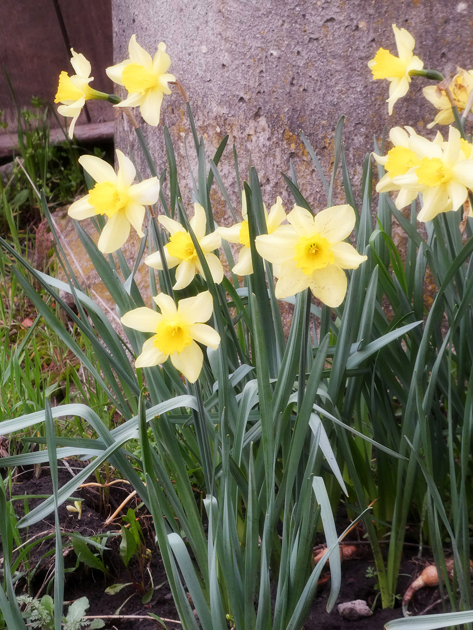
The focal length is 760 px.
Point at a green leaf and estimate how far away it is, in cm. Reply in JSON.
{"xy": [127, 545], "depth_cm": 71.6}
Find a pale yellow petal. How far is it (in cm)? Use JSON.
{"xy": [329, 285], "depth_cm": 48.5}
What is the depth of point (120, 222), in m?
0.568
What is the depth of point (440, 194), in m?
0.544
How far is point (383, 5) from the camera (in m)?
0.981
